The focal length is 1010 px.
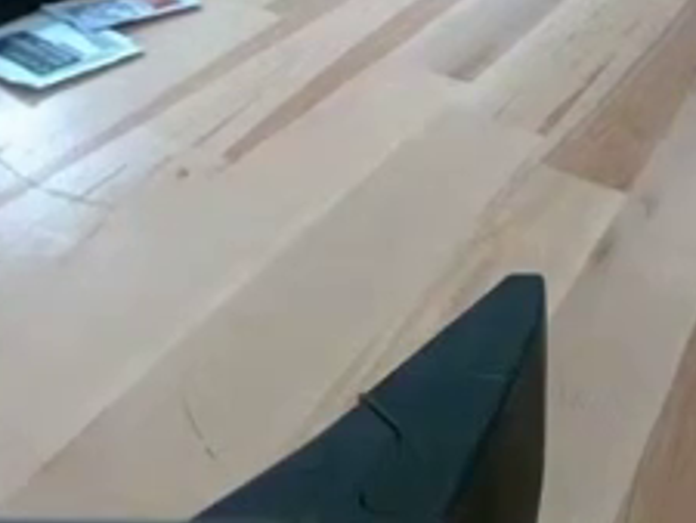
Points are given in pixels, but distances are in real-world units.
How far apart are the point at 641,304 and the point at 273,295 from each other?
0.122 metres

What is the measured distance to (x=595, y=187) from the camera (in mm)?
392

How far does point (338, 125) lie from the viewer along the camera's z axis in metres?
0.420

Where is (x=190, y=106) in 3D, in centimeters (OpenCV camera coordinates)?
(-6.2, -6.3, 42.7)

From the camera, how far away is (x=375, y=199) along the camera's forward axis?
0.379 m

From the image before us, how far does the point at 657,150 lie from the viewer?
16.37 inches

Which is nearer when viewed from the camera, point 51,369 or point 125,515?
point 125,515

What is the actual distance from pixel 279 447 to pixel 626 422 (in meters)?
0.099

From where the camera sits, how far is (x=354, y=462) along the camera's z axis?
0.225 ft

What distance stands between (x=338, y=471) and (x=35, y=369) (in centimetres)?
25.9

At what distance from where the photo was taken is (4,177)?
1.261 feet

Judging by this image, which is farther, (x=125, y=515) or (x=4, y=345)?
(x=4, y=345)

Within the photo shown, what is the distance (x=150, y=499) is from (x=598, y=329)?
14.3 cm

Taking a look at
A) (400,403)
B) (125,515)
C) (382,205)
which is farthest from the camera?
(382,205)

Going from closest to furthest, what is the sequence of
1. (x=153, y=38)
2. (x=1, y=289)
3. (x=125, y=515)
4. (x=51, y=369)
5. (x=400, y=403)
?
1. (x=400, y=403)
2. (x=125, y=515)
3. (x=51, y=369)
4. (x=1, y=289)
5. (x=153, y=38)

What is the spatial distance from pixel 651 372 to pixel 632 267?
53mm

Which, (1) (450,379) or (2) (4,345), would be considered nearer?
(1) (450,379)

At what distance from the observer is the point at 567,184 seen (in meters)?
0.393

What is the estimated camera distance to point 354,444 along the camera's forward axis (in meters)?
0.071

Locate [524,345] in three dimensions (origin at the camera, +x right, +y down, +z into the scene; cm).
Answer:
(1.5, 0.7, 8.7)

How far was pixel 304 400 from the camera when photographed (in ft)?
0.985

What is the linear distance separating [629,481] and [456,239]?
116 mm

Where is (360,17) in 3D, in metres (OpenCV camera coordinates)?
(0.007, -0.122, 0.503)
